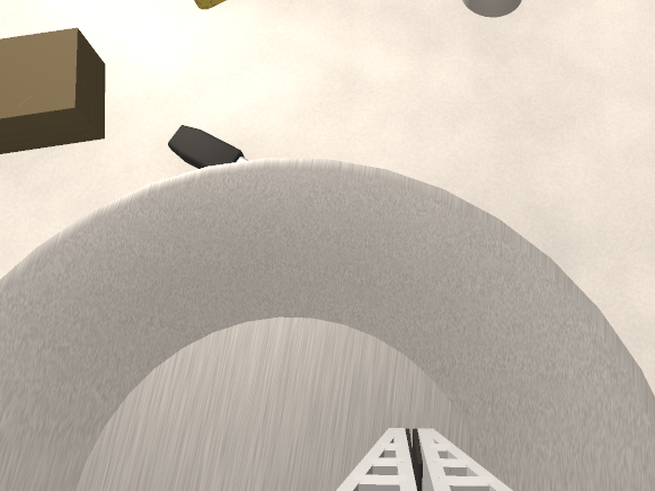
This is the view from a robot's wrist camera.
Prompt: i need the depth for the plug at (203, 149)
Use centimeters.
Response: 16.6 centimeters

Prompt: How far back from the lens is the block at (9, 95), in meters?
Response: 0.165 meters

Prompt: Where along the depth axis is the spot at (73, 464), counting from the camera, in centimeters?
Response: 14.0 centimeters

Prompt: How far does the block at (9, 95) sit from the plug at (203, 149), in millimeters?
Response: 57 millimeters

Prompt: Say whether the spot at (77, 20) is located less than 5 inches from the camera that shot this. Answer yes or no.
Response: No

